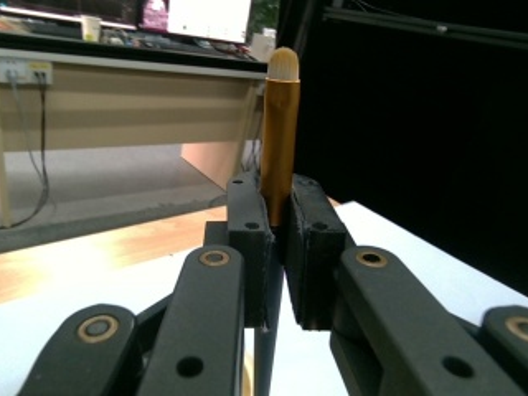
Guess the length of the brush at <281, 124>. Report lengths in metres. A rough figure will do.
0.05 m
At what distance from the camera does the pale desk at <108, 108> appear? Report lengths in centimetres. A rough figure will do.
150 cm
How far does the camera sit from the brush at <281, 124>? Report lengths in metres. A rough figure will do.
0.09 m
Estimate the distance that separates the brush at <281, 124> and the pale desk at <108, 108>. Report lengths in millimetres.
1553 mm
